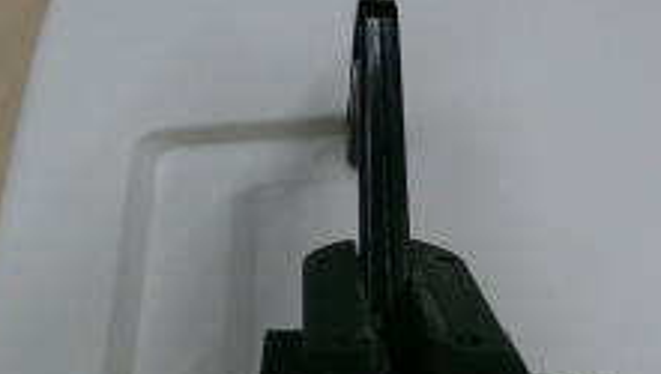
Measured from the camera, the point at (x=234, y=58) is 16 cm away.
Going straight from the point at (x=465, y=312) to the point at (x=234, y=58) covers 10 cm.
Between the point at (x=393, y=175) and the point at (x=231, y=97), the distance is 7 cm.
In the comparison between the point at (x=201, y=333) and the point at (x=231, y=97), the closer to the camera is the point at (x=201, y=333).
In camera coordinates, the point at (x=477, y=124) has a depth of 14 cm.
